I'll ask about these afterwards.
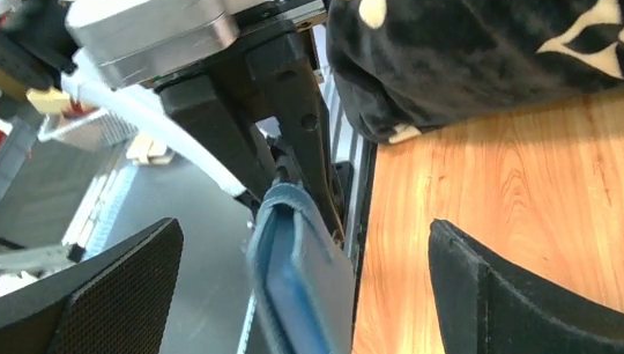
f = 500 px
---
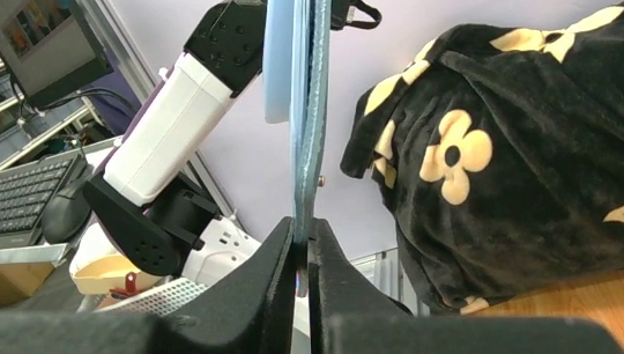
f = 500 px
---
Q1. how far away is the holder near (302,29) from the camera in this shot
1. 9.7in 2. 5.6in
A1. 2.

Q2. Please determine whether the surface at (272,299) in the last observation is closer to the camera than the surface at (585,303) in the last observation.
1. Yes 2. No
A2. 1.

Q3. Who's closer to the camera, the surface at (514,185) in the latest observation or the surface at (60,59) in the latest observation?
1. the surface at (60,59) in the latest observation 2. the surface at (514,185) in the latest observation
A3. 2.

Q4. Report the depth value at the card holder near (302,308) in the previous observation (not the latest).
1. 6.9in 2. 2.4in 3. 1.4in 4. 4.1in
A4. 1.

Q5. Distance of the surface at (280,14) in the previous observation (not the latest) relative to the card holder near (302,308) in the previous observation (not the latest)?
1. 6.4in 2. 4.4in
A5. 2.

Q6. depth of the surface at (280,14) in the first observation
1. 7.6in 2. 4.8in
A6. 1.

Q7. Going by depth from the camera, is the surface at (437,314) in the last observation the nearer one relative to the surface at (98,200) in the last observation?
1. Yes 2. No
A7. 2.

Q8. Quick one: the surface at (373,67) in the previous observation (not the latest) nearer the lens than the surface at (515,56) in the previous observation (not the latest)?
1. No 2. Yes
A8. 1.

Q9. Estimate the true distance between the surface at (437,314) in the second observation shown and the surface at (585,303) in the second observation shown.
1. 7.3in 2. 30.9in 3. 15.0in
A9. 1.

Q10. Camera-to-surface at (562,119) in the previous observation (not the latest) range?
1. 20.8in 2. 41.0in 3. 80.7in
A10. 1.

